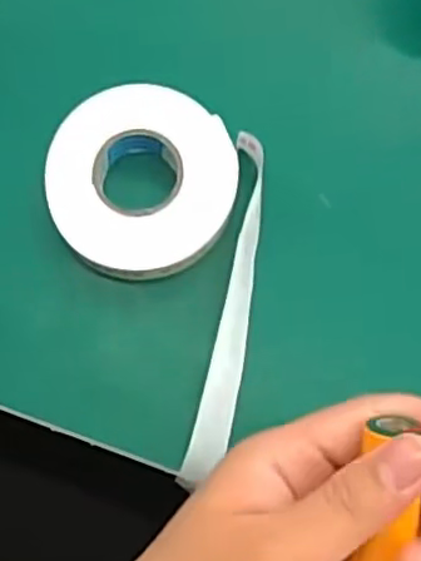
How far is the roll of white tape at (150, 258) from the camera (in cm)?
36.7
